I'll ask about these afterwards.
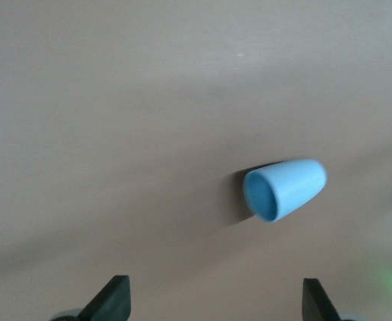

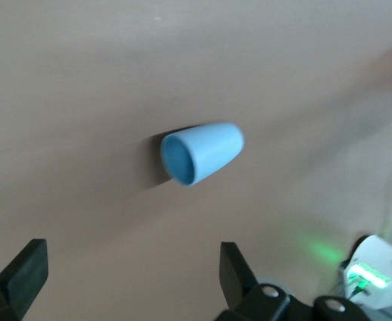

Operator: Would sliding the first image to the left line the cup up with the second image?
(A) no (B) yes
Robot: (B) yes
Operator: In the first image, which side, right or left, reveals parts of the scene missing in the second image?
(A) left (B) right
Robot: (A) left
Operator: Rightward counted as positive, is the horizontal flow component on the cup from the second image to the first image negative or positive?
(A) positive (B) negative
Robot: (A) positive
